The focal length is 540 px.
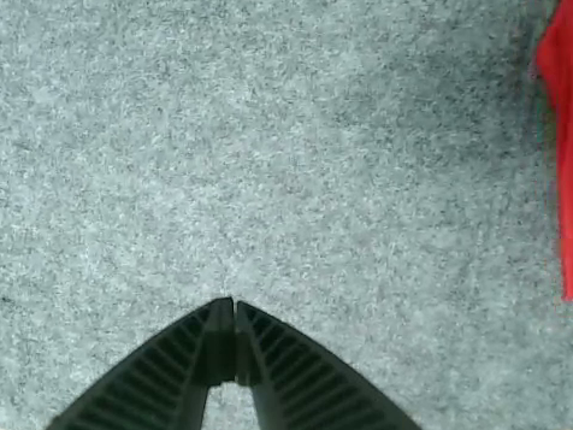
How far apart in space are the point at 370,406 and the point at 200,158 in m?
0.177

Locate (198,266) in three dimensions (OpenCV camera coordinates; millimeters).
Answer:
(-42, 25, 256)

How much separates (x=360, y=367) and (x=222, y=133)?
12.3 cm

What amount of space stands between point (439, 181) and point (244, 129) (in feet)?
0.282

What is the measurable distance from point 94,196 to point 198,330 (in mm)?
167

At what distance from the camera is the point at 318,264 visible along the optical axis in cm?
24.4

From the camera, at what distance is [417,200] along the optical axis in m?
0.231

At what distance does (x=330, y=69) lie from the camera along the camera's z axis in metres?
0.229

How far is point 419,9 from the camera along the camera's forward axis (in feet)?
0.715

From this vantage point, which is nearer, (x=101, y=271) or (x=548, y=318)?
(x=548, y=318)

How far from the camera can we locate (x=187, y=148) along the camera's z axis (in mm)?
247

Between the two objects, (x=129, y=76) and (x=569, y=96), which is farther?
(x=129, y=76)

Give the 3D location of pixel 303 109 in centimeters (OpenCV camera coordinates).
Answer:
(0.7, -4.5, 23.3)

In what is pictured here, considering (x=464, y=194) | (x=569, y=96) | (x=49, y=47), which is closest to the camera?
(x=569, y=96)

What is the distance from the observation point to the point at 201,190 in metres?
0.249

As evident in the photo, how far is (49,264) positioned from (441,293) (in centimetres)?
19.0

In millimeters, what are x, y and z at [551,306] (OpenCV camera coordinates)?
(108, 37, 227)

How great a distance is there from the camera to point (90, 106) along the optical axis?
0.828ft

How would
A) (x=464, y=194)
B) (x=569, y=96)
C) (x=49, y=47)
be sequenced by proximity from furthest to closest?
(x=49, y=47), (x=464, y=194), (x=569, y=96)

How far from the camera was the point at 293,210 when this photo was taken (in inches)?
9.53

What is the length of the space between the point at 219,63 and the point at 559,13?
0.133m

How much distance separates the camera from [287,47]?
0.756ft
